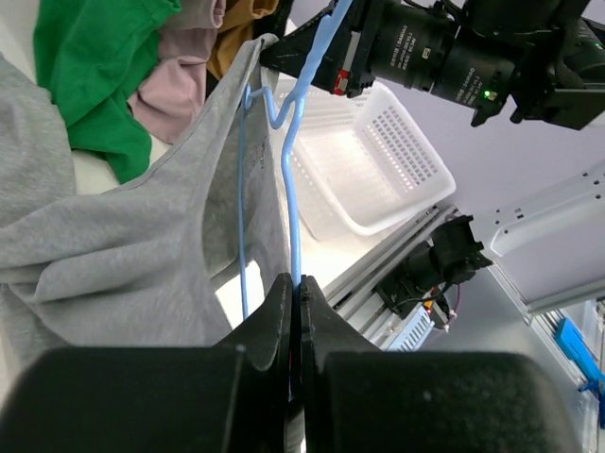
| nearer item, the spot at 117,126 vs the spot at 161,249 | The spot at 161,249 |
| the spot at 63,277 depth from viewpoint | 26.5 centimetres |
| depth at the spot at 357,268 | 59.8 centimetres |
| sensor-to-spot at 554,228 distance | 48.2 centimetres |
